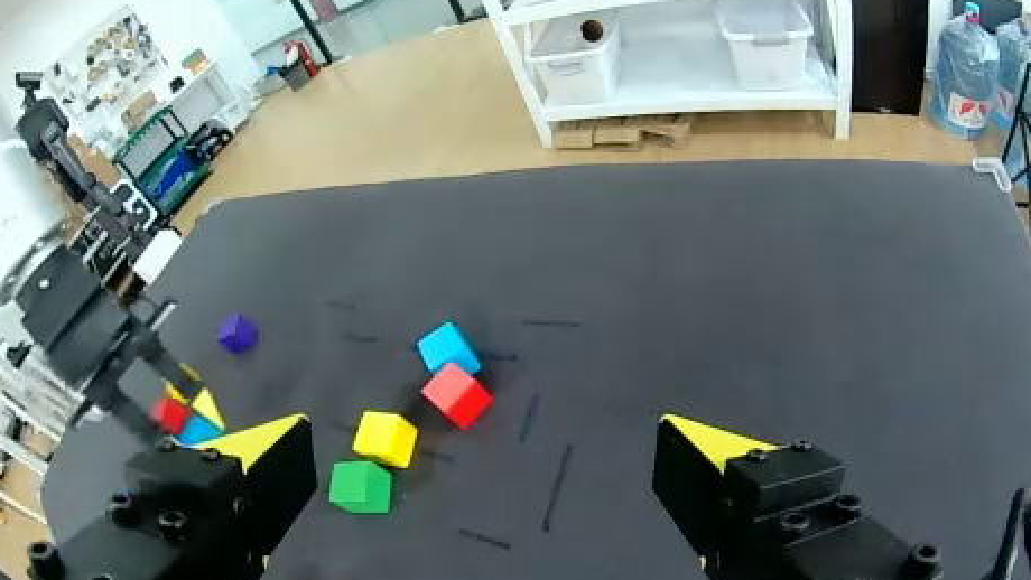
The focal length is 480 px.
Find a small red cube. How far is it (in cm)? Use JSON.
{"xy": [453, 390], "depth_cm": 30.2}
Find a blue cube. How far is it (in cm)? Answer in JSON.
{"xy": [444, 345], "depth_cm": 33.1}
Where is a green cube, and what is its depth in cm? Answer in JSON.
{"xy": [359, 480], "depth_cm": 27.8}
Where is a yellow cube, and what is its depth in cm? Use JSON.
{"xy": [384, 440], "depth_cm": 29.5}
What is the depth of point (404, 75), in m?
3.034
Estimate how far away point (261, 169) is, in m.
2.965
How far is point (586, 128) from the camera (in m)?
1.719
